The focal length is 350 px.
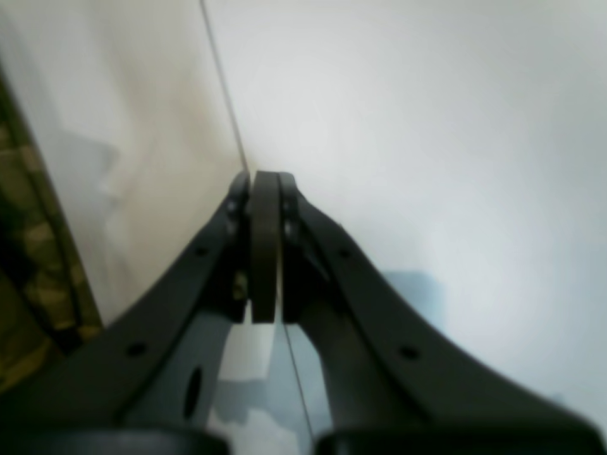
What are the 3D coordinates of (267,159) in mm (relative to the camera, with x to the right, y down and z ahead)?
(-17, -31, 160)

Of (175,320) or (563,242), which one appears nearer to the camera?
(175,320)

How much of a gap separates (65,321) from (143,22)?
0.16m

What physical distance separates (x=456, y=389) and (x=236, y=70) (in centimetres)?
15.2

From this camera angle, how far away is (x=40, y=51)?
0.17m

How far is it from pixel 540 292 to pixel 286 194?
0.402 ft

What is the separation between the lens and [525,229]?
152 mm

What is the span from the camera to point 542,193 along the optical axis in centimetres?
15.0

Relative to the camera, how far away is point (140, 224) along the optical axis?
6.64 inches

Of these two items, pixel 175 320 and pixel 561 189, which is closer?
pixel 175 320

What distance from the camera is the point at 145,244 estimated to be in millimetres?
169

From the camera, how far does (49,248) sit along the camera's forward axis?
0.555ft

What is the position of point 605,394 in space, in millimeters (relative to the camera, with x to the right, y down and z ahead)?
(127, 71, 157)

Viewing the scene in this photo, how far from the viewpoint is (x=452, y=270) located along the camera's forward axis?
0.16 m

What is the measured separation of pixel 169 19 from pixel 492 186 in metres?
0.16

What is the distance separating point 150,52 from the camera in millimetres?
160

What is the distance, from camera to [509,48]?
145 mm

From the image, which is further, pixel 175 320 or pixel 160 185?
pixel 160 185

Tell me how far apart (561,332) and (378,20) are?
0.15 m

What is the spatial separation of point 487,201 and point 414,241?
0.110ft

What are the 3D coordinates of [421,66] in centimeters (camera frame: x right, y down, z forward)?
(4.8, -6.7, 14.9)
